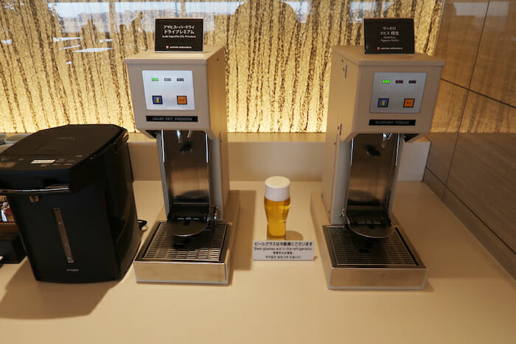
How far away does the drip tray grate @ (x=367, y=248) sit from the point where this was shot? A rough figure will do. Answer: 1.2 m, roughly.
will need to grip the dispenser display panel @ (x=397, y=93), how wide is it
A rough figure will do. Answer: Best guess: 0.1 m.
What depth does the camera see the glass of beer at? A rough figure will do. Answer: Roughly 1.3 m.
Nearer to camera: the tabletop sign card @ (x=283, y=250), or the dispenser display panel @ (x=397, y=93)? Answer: Pretty sure it's the dispenser display panel.
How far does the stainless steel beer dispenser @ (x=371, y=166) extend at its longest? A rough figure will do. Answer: I'd put the stainless steel beer dispenser @ (x=371, y=166) at 0.5 m.
